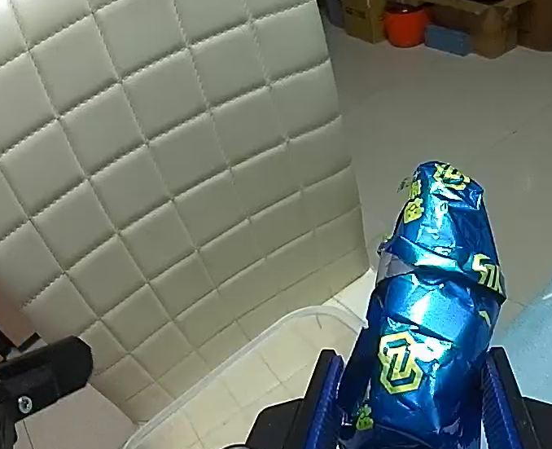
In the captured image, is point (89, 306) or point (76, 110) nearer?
point (76, 110)

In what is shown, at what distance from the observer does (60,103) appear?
0.386 metres

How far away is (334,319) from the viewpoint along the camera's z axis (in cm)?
43.7

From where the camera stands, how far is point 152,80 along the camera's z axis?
41.5 cm

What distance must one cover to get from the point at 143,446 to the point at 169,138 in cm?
26.9

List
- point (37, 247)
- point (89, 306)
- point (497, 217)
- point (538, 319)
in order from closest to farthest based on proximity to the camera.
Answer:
point (538, 319)
point (37, 247)
point (89, 306)
point (497, 217)

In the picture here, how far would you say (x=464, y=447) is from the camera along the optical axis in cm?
9.3

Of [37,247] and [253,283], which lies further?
[253,283]

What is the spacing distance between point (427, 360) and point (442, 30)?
2.186 meters

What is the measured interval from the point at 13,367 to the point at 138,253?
34.6 centimetres

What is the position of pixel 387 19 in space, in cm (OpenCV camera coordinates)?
(46.4, -93.3, 210.3)

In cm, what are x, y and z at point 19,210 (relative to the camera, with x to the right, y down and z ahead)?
(-22.5, -1.4, 39.4)

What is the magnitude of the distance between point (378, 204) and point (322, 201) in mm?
906

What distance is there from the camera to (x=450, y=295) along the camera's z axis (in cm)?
9.8

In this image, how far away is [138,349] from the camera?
0.526 meters

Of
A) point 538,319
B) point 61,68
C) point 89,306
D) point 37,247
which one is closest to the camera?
point 538,319

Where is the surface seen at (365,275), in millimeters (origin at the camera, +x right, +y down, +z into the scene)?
(120, 69, 667)

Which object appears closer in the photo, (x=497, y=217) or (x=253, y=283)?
(x=253, y=283)

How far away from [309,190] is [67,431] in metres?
1.024

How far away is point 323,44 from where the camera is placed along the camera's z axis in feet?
1.501

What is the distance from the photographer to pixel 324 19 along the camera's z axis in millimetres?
2566

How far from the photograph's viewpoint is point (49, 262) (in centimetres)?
42.6

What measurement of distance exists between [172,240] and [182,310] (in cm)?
8.9
